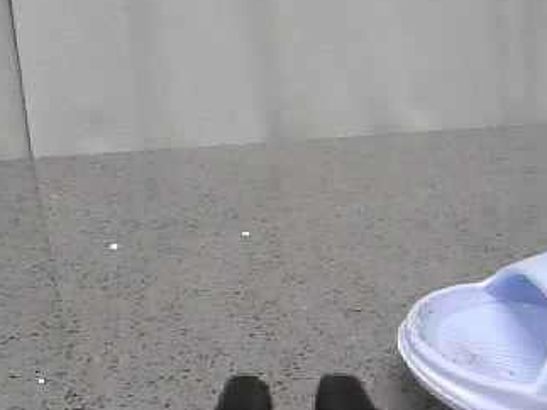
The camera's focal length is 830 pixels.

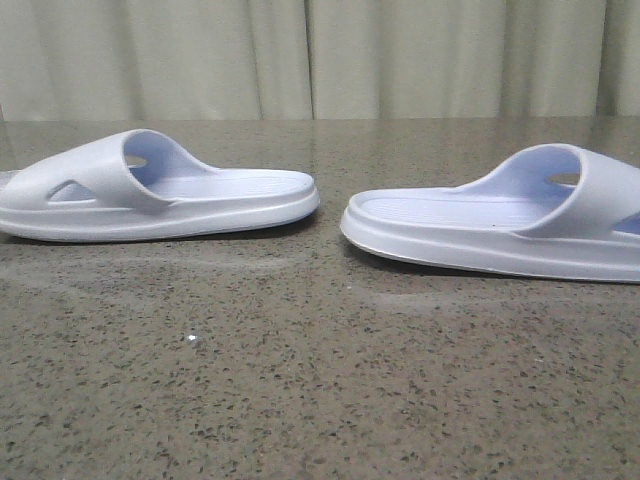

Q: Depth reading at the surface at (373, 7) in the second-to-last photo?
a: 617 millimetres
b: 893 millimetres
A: a: 617 millimetres
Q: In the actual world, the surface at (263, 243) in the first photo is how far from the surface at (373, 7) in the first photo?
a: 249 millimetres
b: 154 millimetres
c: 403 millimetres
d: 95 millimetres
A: a: 249 millimetres
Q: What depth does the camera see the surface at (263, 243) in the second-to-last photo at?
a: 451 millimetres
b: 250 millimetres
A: a: 451 millimetres
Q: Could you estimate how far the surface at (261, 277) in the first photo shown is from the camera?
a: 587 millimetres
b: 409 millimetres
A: b: 409 millimetres
